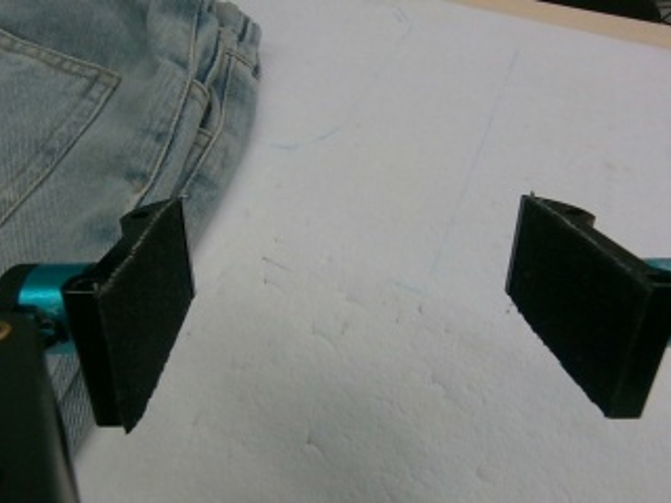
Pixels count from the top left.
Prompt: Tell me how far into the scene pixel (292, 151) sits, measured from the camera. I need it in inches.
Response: I'd estimate 9.1 inches.

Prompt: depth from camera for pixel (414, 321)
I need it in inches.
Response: I'd estimate 6.9 inches.

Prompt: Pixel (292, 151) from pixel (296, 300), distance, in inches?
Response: Somewhere around 3.4 inches.

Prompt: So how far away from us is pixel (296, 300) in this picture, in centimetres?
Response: Roughly 17.8 centimetres from the viewpoint.

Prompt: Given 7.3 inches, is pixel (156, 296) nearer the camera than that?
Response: yes

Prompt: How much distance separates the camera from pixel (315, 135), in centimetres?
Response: Close to 23.9 centimetres.

